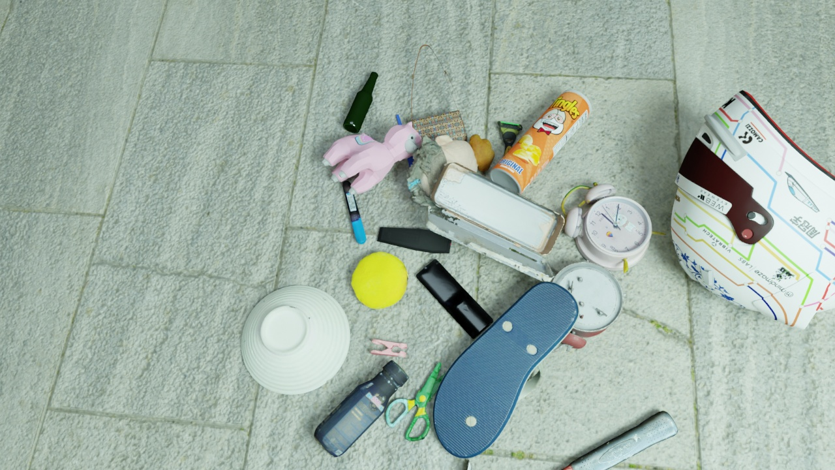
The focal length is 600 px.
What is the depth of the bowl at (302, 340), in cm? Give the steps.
Edge pixels: (240, 341), (350, 341)
Actual size across the line of sight ≈ 17.1 cm
Size in pixels = 350 - 240 = 110 px
Distance = focal length * actual size / size in pixels = 600 * 17.1 / 110 = 93.3 cm
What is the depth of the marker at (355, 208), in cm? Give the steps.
Edge pixels: (346, 180), (361, 244)
Actual size across the line of sight ≈ 11.2 cm
Size in pixels = sqrt((361 - 346)^2 + (244 - 180)^2) = 66 px
Distance = focal length * actual size / size in pixels = 600 * 11.2 / 66 = 101.8 cm
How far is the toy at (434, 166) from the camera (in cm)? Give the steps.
Edge pixels: (429, 137), (429, 208)
Actual size across the line of sight ≈ 11.9 cm
Size in pixels = 208 - 137 = 71 px
Distance = focal length * actual size / size in pixels = 600 * 11.9 / 71 = 100.6 cm
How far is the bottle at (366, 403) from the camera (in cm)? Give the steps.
Edge pixels: (402, 368), (323, 448)
Actual size across the line of sight ≈ 16.7 cm
Size in pixels = sqrt((402 - 323)^2 + (448 - 368)^2) = 112 px
Distance = focal length * actual size / size in pixels = 600 * 16.7 / 112 = 89.5 cm
